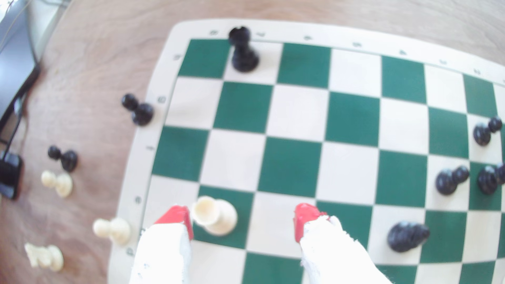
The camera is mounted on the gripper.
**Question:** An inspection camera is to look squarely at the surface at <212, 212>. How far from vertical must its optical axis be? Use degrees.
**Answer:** 10

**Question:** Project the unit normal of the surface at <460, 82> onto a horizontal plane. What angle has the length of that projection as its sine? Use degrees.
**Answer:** 0

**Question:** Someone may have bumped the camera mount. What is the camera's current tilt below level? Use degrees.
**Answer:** 68

